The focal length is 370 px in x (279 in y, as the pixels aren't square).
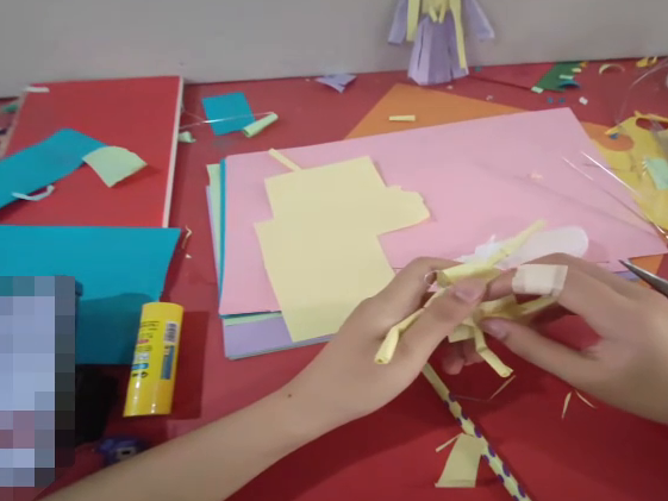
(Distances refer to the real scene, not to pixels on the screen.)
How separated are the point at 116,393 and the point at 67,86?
41.4cm

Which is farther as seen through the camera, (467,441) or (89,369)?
(89,369)

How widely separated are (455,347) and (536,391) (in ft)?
0.234

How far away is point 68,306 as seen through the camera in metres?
0.272

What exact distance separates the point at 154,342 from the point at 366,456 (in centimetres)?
16.6

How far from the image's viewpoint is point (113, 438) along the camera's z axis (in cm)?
23.1

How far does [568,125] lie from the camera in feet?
1.155

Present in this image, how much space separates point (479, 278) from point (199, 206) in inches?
10.51

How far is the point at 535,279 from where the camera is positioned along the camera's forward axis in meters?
0.158

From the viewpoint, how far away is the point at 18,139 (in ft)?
1.396

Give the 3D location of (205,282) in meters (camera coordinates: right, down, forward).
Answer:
(-0.097, 0.035, 0.305)

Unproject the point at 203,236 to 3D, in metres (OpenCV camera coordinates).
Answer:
(-0.105, -0.011, 0.337)

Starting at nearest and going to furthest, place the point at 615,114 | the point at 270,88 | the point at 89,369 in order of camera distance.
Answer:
the point at 89,369
the point at 615,114
the point at 270,88

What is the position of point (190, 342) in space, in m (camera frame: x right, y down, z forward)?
(-0.102, 0.089, 0.273)

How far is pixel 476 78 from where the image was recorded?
16.49 inches

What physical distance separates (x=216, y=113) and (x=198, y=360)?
329 millimetres

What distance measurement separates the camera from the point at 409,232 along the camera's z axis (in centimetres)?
29.5

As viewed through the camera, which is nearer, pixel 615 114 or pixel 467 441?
pixel 467 441

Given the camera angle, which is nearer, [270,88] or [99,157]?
[99,157]

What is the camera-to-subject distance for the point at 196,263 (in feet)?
1.047

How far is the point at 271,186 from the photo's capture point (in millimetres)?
350

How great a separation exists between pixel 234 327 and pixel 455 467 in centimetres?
18.9

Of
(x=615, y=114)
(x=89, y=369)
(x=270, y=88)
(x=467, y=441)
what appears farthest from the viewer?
(x=270, y=88)
